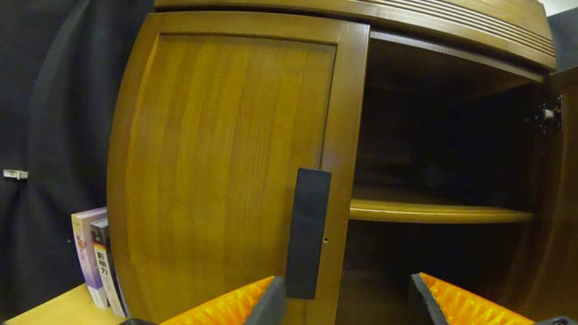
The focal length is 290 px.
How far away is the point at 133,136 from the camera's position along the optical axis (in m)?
0.29

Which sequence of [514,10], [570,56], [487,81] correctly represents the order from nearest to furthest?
[514,10]
[487,81]
[570,56]

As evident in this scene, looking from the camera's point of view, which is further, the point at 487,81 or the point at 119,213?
the point at 487,81

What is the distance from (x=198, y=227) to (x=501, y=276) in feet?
1.47

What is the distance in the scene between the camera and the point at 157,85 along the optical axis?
29.2 cm

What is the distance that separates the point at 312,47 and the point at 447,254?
21.94 inches

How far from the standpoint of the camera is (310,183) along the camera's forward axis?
252mm

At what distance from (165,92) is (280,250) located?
0.24 metres

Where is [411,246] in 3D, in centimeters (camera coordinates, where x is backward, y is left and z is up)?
(-64.7, -30.5, -25.3)

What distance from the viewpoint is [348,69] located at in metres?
0.28

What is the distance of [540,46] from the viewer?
0.24 metres

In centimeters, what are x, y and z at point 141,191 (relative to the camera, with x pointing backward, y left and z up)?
(-29.6, 17.4, -4.0)

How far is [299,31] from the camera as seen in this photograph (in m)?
0.28

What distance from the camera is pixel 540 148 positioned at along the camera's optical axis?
0.891 feet

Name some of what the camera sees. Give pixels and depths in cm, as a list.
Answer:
- shelf (437, 211): 31.3 cm
- open shoe cabinet (437, 142): 60.7 cm

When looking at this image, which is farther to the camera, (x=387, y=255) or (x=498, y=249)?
(x=387, y=255)

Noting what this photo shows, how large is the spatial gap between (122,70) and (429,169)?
3.068 feet

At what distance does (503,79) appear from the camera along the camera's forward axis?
12.15 inches
